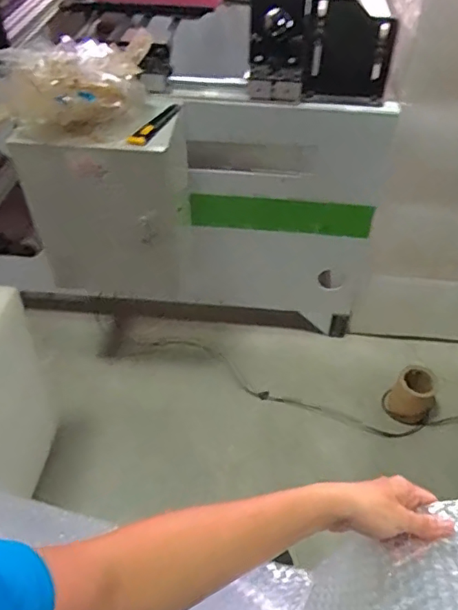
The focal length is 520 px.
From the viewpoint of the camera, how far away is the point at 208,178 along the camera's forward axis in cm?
123.0

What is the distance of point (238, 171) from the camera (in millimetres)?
1216

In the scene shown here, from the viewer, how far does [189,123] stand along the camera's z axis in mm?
1092

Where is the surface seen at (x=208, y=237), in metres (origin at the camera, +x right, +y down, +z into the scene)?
(-0.052, -0.178, 1.362)

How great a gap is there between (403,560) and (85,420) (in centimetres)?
111.3

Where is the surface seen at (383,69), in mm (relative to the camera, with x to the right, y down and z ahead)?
(312, -477, 1026)

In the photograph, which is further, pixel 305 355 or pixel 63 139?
pixel 305 355

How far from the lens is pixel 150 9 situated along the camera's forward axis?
116.4 centimetres

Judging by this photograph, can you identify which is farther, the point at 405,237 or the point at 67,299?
the point at 67,299

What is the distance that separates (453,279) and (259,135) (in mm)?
678

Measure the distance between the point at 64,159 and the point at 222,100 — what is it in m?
0.343

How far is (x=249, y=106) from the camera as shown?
107.2cm

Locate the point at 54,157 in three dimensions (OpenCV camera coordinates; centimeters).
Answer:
(-35.0, -29.8, 106.0)

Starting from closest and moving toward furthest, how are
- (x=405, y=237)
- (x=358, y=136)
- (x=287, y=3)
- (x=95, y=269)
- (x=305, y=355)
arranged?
(x=287, y=3), (x=358, y=136), (x=405, y=237), (x=95, y=269), (x=305, y=355)

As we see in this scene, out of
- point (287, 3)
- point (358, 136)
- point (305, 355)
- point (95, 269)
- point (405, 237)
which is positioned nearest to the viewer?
point (287, 3)

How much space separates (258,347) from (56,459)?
644mm

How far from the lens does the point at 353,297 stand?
1.459m

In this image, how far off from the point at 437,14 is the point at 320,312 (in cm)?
80.4

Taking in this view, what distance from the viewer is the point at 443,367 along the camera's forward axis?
151.0 cm

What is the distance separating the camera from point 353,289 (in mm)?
1441

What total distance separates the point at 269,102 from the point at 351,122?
0.586ft

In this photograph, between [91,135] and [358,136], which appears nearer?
[91,135]

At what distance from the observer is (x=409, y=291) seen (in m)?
1.440
